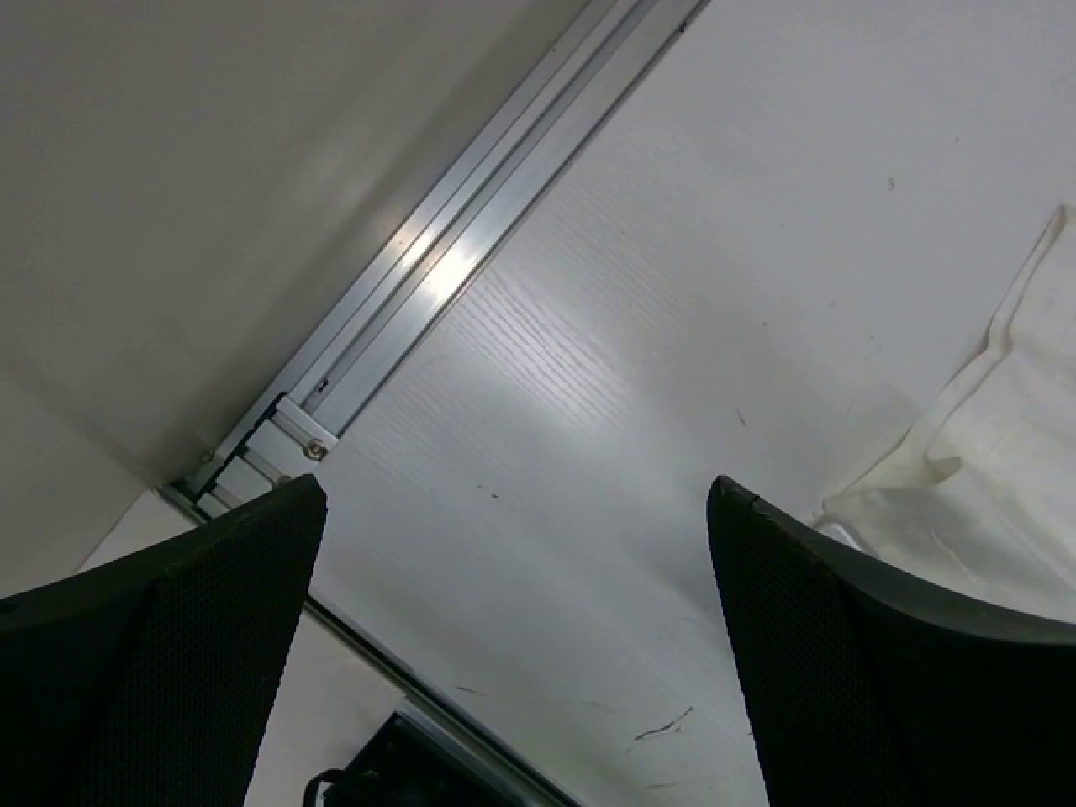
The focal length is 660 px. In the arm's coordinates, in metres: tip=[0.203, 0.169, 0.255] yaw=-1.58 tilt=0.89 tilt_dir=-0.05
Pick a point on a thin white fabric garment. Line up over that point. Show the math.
Thin white fabric garment: at (969, 508)
Spot straight below the gripper: (509, 439)
Gap right in the image: about 0.287 m
Gap up in the image: about -0.041 m
Image right, in the arm's axes = (cos(yaw), sin(yaw)) = (cos(-1.58), sin(-1.58)) = (-0.009, -1.000)
Image up, in the arm's axes = (-sin(yaw), cos(yaw)) = (1.000, -0.009)
Move = gap right * image right + gap up * image up = 0.287 * (-0.009, -1.000) + (-0.041) * (1.000, -0.009) = (-0.044, -0.287) m
Goal = tip + move = (0.203, 0.169) + (-0.044, -0.287) = (0.159, -0.118) m
Length of the move = sqrt((-0.044)^2 + (-0.287)^2) = 0.290 m
Lined up before moving (within 0.02 m)? 0.290 >= 0.02, so no
